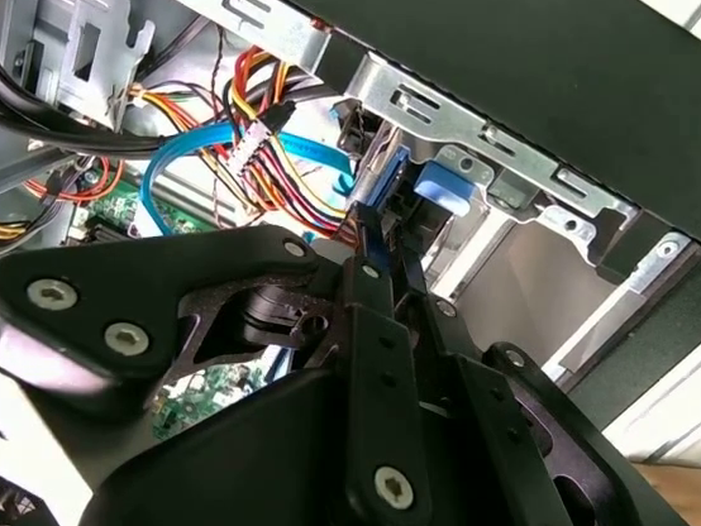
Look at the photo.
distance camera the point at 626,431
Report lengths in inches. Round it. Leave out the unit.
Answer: 15
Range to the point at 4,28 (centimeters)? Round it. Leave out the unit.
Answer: 19
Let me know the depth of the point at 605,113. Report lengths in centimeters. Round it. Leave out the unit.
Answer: 12
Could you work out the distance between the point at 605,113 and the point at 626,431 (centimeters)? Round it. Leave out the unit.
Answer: 34
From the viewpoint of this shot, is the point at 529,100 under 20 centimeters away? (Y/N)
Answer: Y
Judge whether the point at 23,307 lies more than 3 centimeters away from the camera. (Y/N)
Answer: Y
